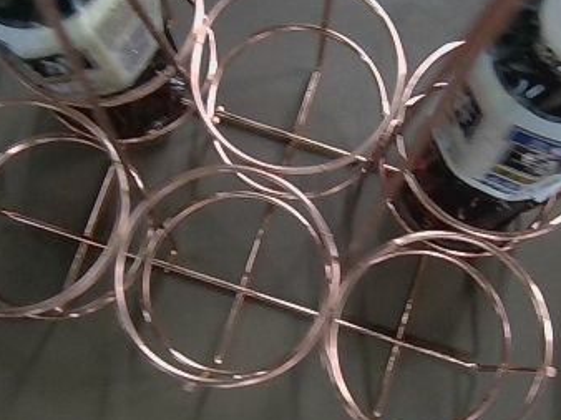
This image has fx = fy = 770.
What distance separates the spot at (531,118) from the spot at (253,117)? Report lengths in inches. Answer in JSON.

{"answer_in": 8.3}

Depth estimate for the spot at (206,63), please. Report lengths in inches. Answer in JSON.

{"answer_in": 16.8}

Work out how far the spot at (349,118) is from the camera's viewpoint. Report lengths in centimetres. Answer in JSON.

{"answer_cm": 42.4}

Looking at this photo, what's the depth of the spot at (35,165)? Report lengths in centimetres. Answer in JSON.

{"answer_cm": 42.2}

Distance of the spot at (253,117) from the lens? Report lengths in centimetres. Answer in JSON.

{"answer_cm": 42.5}

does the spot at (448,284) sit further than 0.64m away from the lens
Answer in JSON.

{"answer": false}

